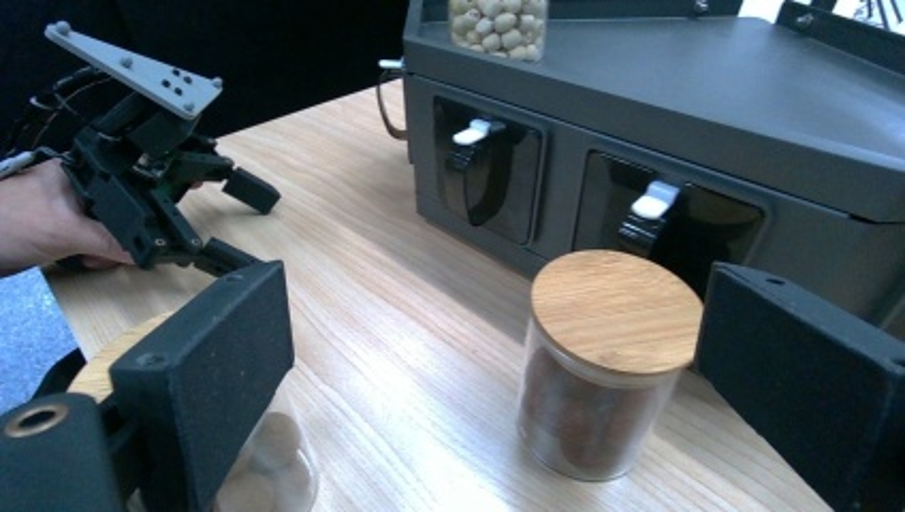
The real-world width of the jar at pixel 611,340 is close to forty-nine millimetres.
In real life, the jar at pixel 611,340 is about eighty-eight millimetres long.
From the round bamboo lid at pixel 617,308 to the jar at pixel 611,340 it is fifteen millimetres.
